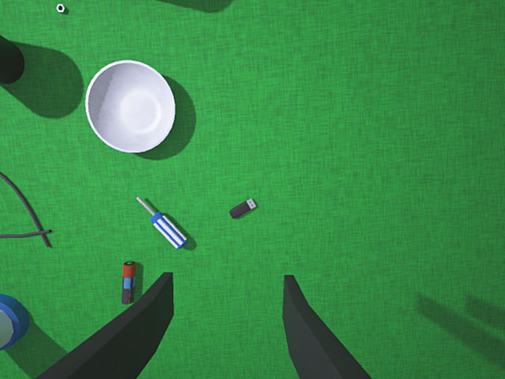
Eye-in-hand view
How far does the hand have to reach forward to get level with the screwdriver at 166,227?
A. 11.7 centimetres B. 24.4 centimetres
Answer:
B
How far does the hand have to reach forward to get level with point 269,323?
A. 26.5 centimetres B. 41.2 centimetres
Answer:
A
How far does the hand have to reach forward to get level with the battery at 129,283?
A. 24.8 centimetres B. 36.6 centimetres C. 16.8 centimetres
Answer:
A
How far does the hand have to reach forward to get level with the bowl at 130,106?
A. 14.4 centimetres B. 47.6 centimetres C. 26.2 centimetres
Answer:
C
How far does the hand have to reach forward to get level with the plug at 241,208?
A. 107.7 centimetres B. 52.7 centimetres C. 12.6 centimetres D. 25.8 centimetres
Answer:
D
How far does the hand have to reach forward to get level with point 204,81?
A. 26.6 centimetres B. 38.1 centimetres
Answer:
A
